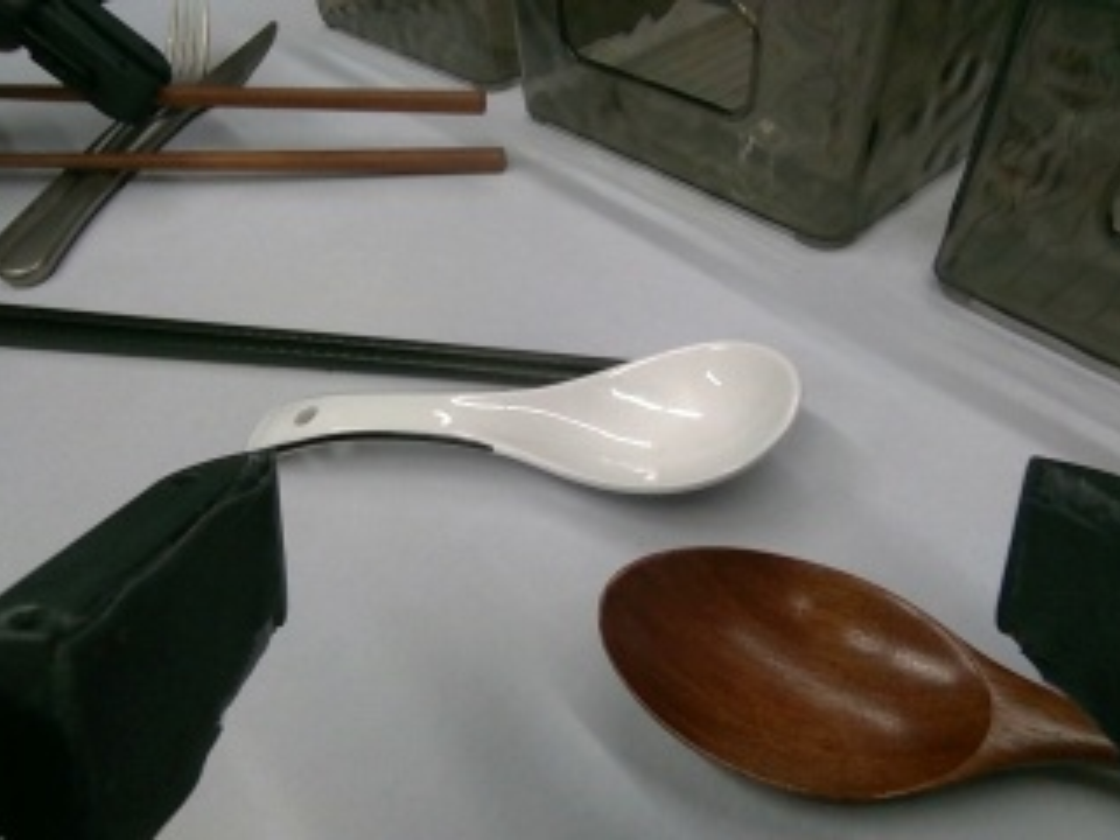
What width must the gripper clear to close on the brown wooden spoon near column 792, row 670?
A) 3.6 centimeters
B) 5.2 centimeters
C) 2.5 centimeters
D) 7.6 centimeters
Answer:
A
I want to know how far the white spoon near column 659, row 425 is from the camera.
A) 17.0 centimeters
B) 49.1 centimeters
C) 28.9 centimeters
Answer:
A
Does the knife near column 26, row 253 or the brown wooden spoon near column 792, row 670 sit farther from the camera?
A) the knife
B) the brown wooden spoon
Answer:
A
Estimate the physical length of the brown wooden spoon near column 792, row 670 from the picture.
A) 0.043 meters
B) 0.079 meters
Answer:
B
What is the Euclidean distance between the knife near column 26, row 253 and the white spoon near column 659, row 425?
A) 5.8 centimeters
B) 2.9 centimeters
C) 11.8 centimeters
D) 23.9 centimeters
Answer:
D
